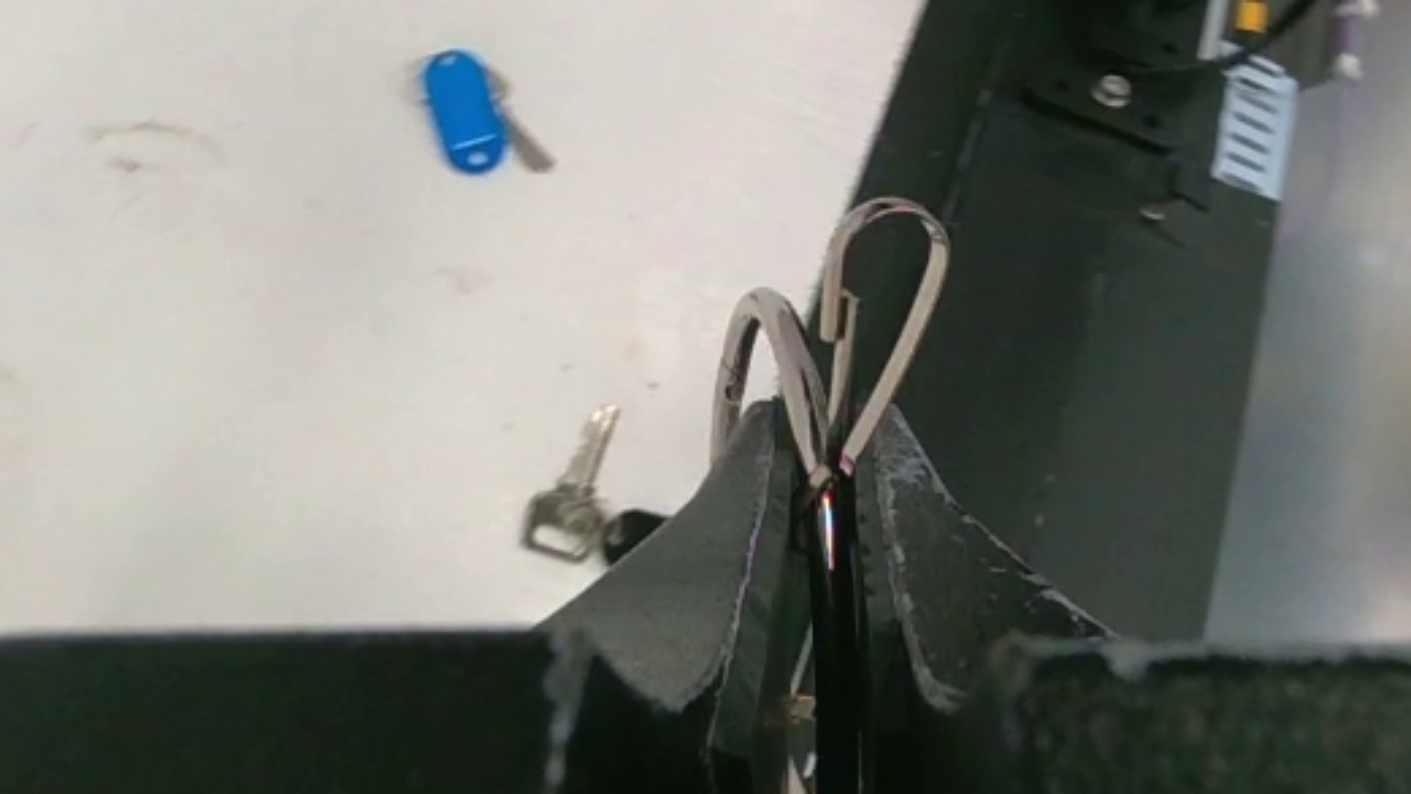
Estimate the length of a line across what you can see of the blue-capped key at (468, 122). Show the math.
Physical span ~ 4.7 cm
Edge pixels: (445, 52), (485, 170)
Apparent span = sqrt((485 - 445)**2 + (170 - 52)**2) = 125 px
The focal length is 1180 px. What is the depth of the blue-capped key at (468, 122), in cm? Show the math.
Distance = focal length * physical span / apparent span = 1180 * 4.7 / 125 = 44.4 cm
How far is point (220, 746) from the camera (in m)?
0.03
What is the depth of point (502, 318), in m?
0.40
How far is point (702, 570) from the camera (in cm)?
8.9
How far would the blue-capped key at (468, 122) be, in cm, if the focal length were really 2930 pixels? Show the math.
Distance = focal length * physical span / apparent span = 2930 * 4.7 / 125 = 110.2 cm
